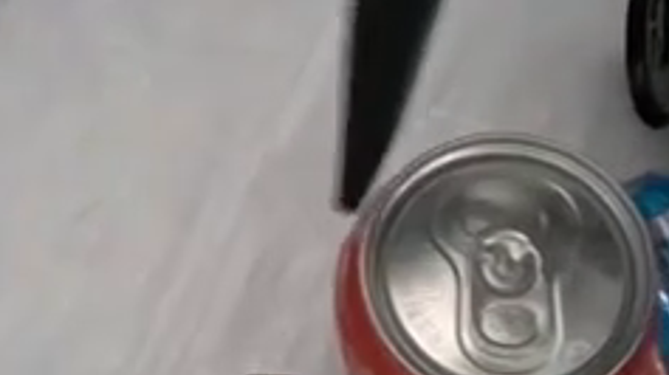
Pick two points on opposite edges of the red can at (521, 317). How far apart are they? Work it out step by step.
Physical size ≈ 5.6 cm
Endpoints: (337, 317), (650, 317)
Size in the image = 650 − 337 = 313 px
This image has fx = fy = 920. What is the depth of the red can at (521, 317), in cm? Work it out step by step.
Distance from the camera = focal length × physical size ÷ size in the image = 920 × 5.6 ÷ 313 = 16.5 cm
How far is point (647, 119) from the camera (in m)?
0.30
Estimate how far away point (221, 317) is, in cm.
29.0
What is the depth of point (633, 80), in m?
0.31
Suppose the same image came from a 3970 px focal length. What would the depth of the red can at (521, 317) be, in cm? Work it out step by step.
Distance from the camera = focal length × physical size ÷ size in the image = 3970 × 5.6 ÷ 313 = 71.0 cm
